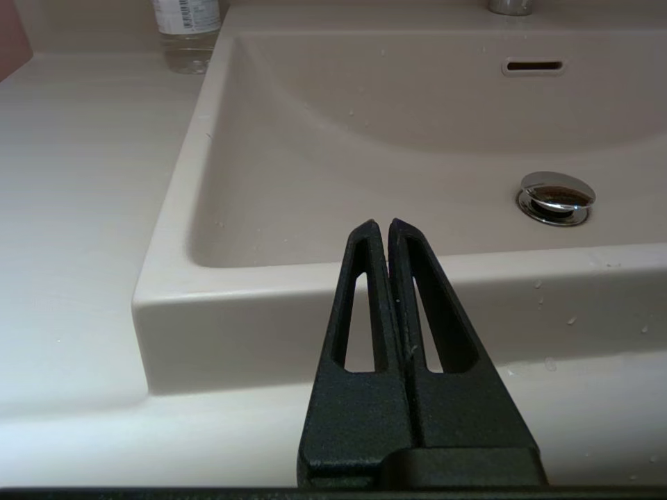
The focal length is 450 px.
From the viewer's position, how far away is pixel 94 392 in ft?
0.65

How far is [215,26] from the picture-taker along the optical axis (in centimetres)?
47.1

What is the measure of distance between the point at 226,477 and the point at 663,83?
0.56 metres

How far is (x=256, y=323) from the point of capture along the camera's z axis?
0.566ft

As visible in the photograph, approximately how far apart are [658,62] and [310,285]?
50.5 cm

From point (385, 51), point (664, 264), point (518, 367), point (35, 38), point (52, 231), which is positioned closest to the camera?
point (664, 264)

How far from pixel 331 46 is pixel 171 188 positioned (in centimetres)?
28.9

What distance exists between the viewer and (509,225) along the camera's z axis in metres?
0.41

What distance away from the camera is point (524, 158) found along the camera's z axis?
49.0 centimetres

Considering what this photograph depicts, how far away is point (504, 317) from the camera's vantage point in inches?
7.16

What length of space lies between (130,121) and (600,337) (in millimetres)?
385

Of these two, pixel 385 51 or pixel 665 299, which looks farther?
pixel 385 51

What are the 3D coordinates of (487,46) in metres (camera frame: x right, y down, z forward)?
(0.154, -0.204, 0.447)

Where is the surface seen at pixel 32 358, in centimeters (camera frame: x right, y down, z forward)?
(-14.1, 5.1, 21.2)

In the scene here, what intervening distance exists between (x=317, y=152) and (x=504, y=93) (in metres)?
0.21

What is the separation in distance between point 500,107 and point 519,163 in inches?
2.49

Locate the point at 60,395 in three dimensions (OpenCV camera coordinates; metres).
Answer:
(-0.119, 0.063, 0.196)

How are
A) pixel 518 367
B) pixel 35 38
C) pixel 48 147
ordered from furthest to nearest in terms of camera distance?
pixel 35 38 > pixel 48 147 > pixel 518 367

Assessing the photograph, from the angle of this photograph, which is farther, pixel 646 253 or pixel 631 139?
pixel 631 139

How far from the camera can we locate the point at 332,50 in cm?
43.4

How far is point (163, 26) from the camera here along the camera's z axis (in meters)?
0.46

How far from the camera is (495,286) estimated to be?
0.561 feet
